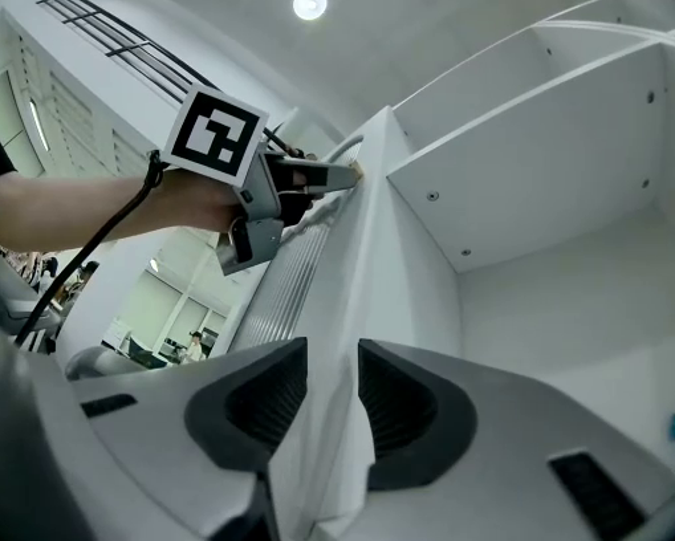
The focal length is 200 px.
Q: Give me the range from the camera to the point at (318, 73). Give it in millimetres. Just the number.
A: 3006
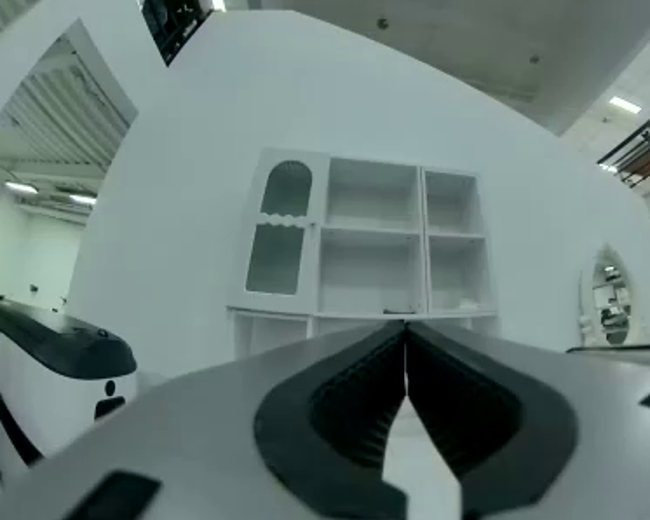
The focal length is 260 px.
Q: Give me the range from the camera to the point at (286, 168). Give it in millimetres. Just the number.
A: 1055
